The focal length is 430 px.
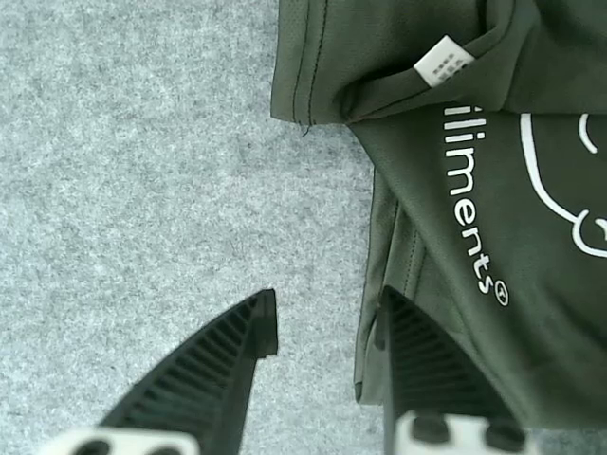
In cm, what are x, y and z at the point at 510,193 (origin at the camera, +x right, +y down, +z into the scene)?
(9.5, -1.6, 19.6)

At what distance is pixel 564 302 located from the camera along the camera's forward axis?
20.5 centimetres

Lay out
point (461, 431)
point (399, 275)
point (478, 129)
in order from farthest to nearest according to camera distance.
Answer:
point (399, 275) > point (478, 129) > point (461, 431)

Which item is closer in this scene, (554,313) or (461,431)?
(461,431)

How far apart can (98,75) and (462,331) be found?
0.706 ft

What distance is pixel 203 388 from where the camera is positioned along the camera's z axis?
91 millimetres

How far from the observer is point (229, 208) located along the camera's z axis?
0.691ft

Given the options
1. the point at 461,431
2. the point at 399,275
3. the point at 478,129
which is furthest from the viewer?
the point at 399,275

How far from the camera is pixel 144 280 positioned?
225 millimetres

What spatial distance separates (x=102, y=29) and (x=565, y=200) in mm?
223

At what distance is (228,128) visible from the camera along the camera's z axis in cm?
20.0

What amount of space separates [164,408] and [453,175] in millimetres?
155

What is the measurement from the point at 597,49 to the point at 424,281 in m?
0.12

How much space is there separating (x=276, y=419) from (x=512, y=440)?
191mm

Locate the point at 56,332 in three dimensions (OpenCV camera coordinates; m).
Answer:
(-0.135, 0.057, 0.237)

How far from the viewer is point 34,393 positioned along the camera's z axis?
9.82 inches

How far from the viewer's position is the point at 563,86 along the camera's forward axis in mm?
175

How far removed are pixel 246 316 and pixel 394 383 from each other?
4.6 centimetres

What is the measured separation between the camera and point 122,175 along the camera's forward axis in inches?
8.25

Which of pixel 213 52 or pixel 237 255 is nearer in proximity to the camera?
pixel 213 52

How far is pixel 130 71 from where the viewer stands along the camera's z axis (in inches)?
7.72

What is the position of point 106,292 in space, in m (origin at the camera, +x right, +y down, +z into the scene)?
(-0.104, 0.034, 0.228)

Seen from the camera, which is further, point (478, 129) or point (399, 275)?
point (399, 275)
